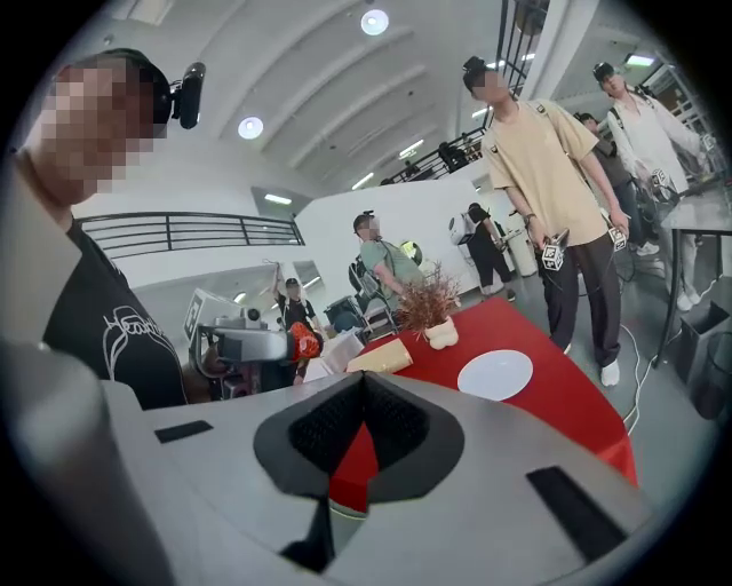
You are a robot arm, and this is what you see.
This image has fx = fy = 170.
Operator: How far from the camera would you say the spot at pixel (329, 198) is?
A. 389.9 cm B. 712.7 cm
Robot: A
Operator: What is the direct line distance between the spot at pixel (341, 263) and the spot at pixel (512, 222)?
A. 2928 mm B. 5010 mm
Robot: B
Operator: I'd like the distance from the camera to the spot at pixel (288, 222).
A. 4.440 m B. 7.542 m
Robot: A
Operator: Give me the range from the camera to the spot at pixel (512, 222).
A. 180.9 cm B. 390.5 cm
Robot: B
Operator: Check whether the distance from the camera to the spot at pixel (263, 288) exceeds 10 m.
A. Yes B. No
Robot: B
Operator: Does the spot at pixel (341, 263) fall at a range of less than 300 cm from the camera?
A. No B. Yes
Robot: A
